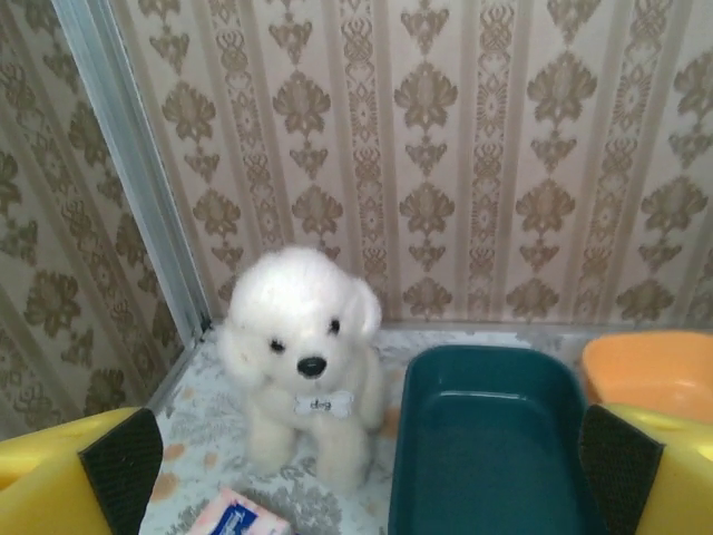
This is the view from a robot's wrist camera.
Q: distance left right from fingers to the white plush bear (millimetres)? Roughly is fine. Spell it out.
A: Forty-seven millimetres left
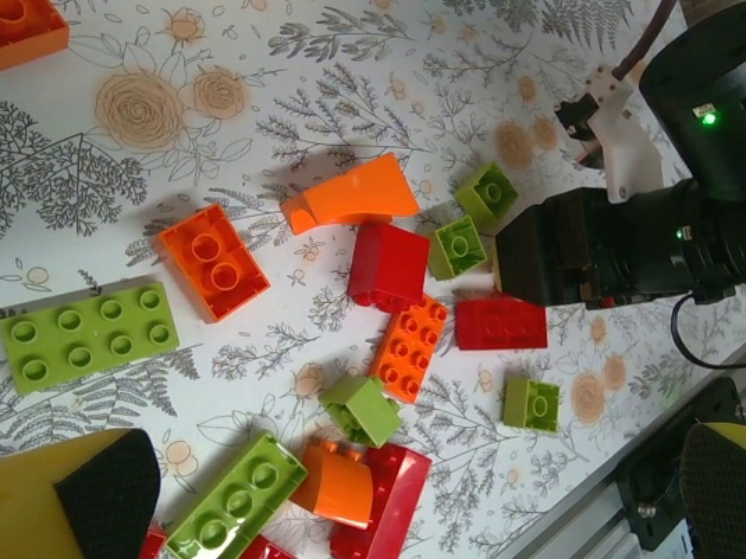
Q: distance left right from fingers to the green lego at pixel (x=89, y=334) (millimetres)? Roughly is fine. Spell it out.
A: One hundred thirty-seven millimetres left
